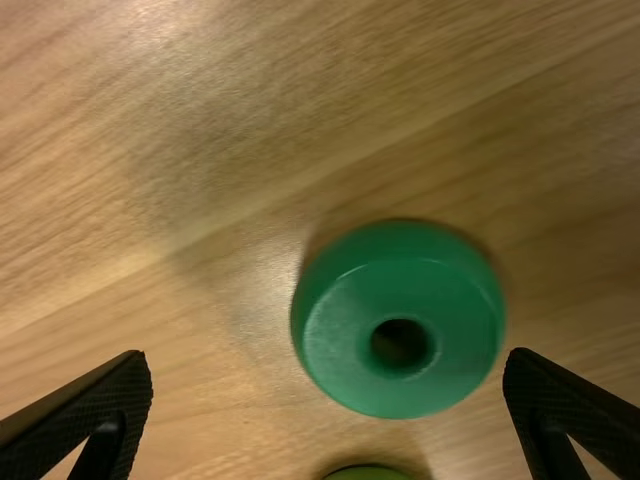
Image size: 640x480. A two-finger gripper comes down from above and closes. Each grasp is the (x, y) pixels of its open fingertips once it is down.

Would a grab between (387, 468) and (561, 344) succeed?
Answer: No

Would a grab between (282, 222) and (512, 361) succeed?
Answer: Yes

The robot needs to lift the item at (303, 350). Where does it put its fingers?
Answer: [[259, 337], [537, 283]]

